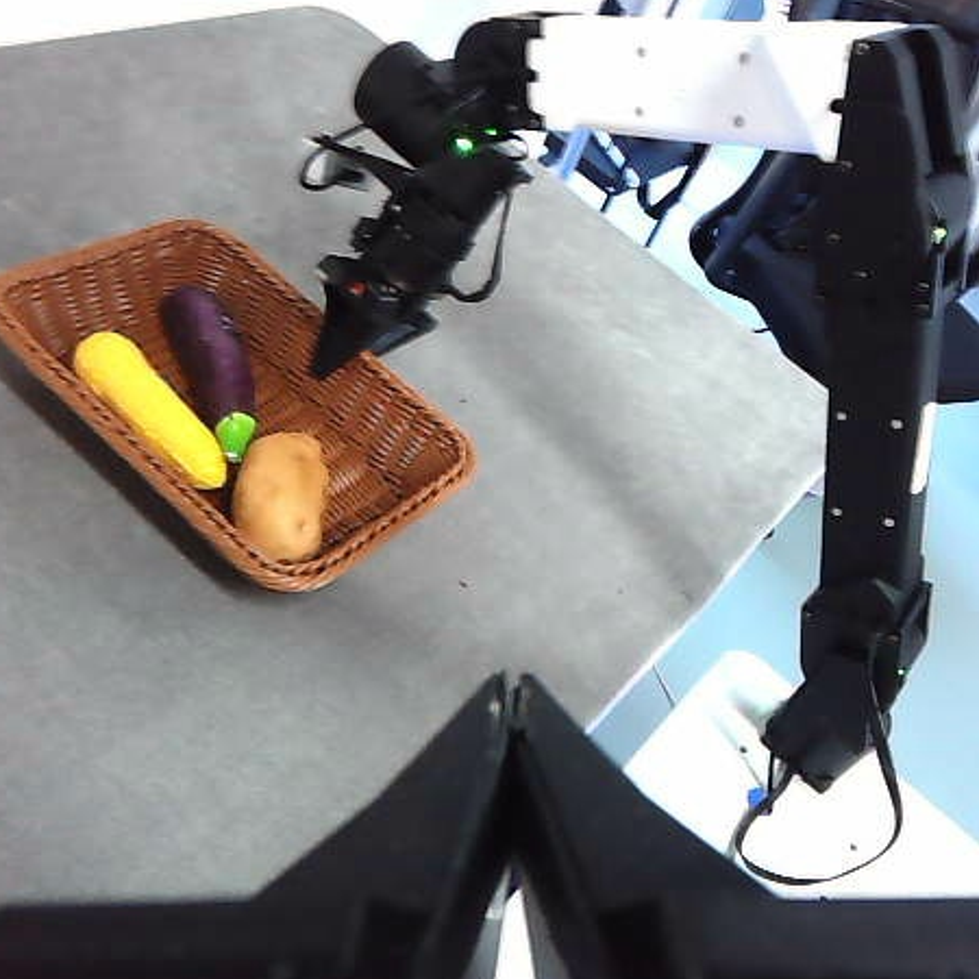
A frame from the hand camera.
The width of the purple eggplant at <205, 342> is 0.041 m.
The z-distance from the camera to the basket at <399, 457> is 0.694 m.
Along the camera's viewing axis, the potato at <279, 494> is 0.607 m out.
